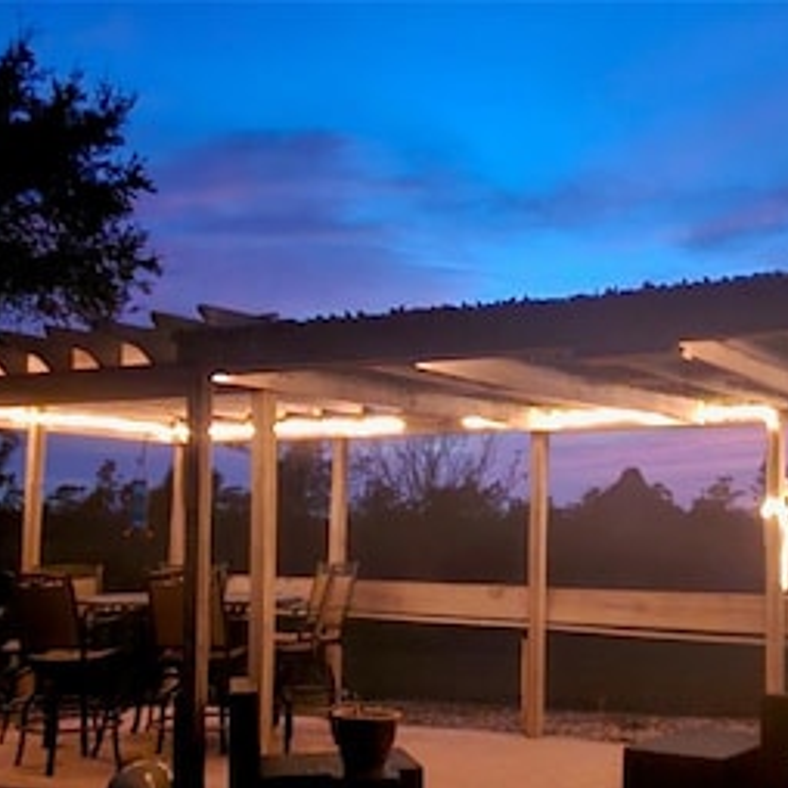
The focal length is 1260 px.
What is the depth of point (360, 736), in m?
5.230
